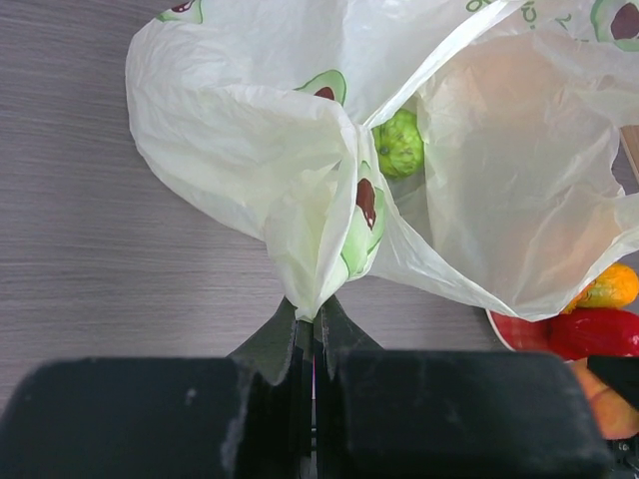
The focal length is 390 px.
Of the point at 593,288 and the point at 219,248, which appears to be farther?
the point at 593,288

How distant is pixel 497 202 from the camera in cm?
36.7

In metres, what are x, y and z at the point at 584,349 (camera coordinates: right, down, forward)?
(0.306, 0.125, 0.449)

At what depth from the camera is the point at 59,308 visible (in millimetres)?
357

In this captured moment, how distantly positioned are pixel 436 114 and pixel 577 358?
332mm

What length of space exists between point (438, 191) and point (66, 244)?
367mm

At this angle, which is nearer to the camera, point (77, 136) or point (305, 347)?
point (305, 347)

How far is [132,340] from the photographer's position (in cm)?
37.3

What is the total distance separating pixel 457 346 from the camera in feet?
1.554

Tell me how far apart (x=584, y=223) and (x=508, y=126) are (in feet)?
0.375

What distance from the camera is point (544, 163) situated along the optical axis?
0.338 m

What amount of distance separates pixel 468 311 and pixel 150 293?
0.363 m

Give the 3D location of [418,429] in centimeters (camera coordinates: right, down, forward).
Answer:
(0.8, 1.5, 3.1)

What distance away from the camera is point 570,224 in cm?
31.4

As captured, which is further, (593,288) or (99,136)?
(593,288)

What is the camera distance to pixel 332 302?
11.9cm

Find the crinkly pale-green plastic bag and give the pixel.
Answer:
(240,140)

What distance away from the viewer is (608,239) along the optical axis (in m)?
0.290
